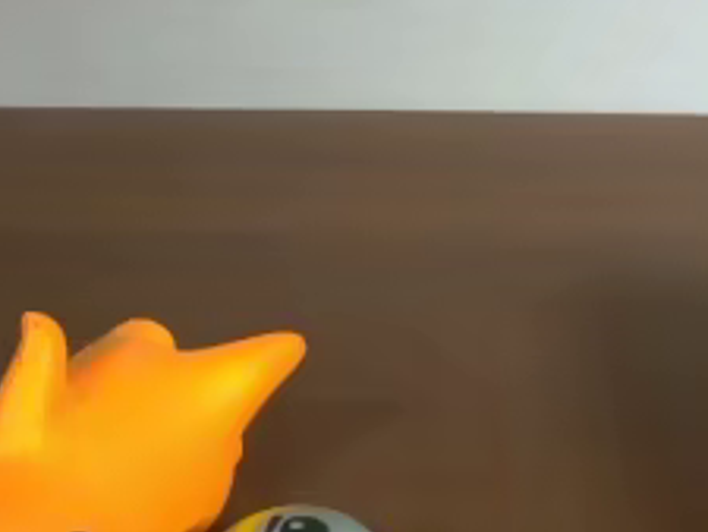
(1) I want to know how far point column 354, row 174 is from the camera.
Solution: roughly 544 millimeters
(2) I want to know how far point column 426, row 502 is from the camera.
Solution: roughly 340 millimeters
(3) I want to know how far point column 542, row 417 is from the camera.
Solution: roughly 378 millimeters
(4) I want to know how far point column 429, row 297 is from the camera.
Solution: roughly 446 millimeters
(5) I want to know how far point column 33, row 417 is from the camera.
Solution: roughly 266 millimeters
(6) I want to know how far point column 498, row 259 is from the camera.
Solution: roughly 473 millimeters
